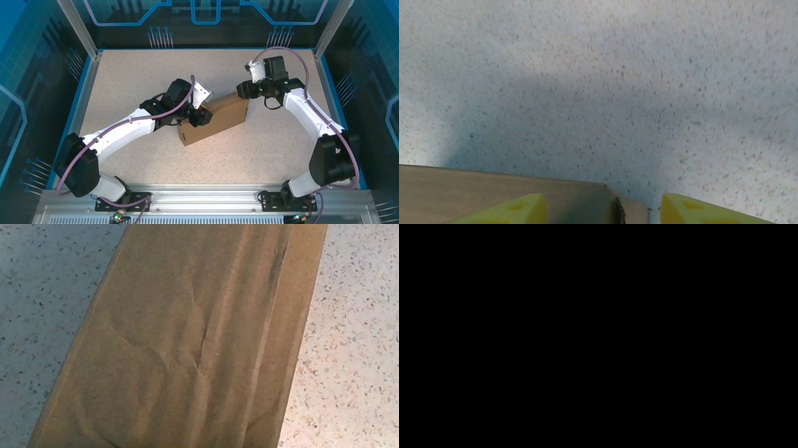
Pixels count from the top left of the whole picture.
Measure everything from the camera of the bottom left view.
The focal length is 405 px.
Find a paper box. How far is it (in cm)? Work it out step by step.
Pixel: (226, 261)
Edges: (102, 283), (302, 331)
Span in pixels = √((302 - 102)² + (331 - 283)²) = 206 px
True span ≈ 5.9 cm
Distance from the camera = focal length · true span / span in pixels = 405 · 5.9 / 206 = 11.6 cm
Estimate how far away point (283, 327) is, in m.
0.112
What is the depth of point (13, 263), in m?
0.268
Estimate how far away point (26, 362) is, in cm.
24.9
